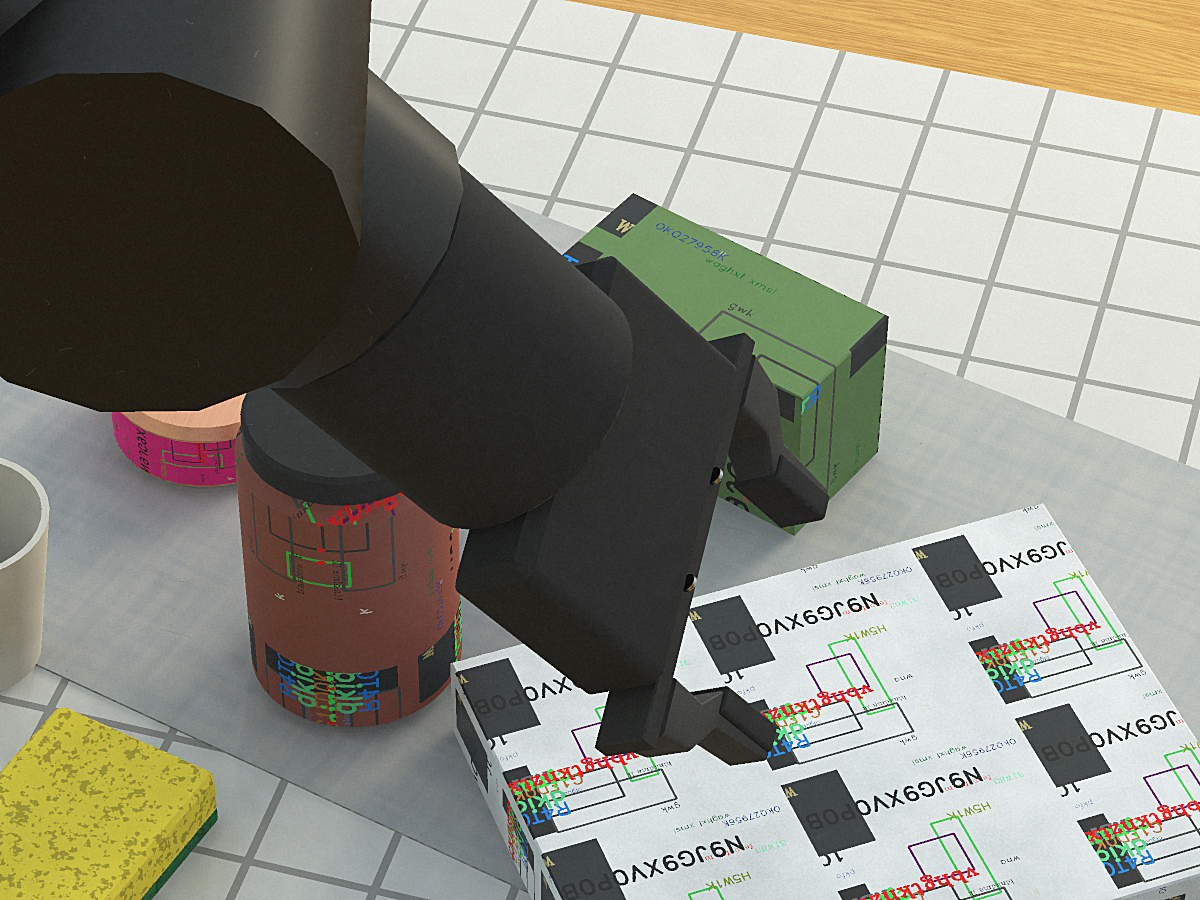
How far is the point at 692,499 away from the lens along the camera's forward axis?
101.6 centimetres

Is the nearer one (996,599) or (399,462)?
(399,462)

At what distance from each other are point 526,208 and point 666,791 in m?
0.40

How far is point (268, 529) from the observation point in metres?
1.45

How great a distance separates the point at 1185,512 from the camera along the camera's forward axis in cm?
160.8

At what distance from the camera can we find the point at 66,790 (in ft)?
4.78

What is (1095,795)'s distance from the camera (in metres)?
1.44

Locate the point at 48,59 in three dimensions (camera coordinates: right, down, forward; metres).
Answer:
(-0.121, -0.086, 0.832)

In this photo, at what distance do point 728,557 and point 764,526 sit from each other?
24 millimetres

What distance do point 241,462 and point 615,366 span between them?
50.9 centimetres

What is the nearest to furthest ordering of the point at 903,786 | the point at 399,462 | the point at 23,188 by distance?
the point at 23,188 < the point at 399,462 < the point at 903,786

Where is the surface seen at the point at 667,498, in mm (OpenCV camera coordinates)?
(18, 13, 1008)

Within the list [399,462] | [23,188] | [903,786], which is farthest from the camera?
[903,786]

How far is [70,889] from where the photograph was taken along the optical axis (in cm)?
142.3

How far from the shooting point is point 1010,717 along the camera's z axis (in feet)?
4.82

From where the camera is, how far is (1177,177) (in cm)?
176.8

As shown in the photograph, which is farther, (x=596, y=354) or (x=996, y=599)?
(x=996, y=599)

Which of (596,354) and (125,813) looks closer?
(596,354)

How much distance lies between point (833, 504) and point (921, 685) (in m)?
0.15

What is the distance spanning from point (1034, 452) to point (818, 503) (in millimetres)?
578

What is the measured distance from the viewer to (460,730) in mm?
1501

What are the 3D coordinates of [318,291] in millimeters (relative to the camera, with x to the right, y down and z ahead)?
(-65, -37, 872)

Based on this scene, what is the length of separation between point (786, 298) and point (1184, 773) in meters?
0.27
